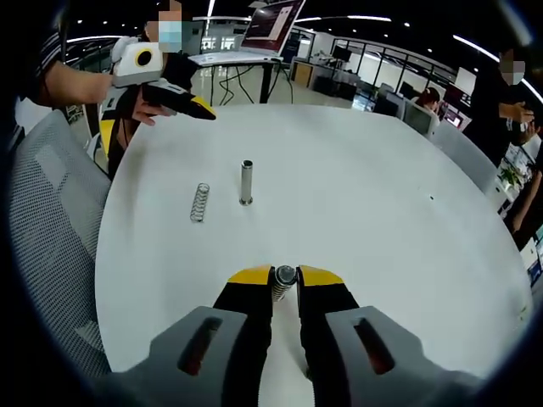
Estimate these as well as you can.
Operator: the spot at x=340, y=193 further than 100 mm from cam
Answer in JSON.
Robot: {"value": true}
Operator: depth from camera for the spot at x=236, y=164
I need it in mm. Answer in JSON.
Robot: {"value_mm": 287}
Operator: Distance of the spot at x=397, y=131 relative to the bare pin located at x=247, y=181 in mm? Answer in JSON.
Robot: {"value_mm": 888}
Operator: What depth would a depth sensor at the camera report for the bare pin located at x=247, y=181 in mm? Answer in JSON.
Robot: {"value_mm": 213}
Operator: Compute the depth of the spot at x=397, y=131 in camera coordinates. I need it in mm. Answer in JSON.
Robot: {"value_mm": 735}
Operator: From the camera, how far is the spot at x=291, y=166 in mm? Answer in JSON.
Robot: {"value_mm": 310}
